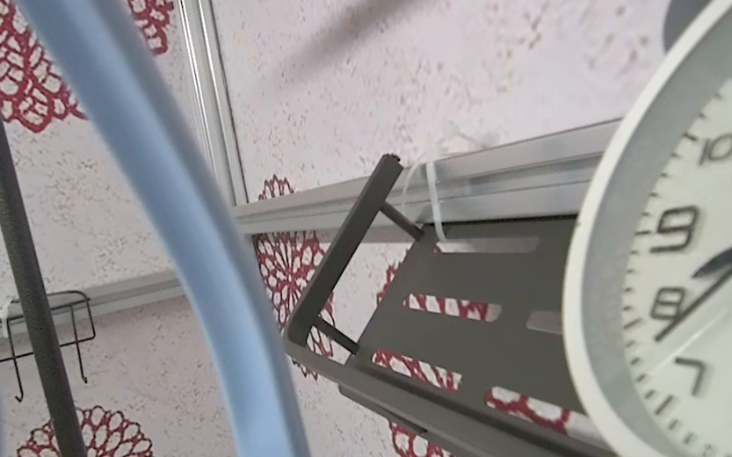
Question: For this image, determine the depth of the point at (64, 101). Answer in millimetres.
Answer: 662 mm

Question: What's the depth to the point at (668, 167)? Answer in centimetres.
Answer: 15.0 cm

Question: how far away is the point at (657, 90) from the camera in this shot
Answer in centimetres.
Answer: 14.8 cm

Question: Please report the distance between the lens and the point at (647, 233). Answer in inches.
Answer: 5.8 in

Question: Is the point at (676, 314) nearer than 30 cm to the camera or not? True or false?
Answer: true

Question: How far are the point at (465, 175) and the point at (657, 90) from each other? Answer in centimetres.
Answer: 15.5 cm

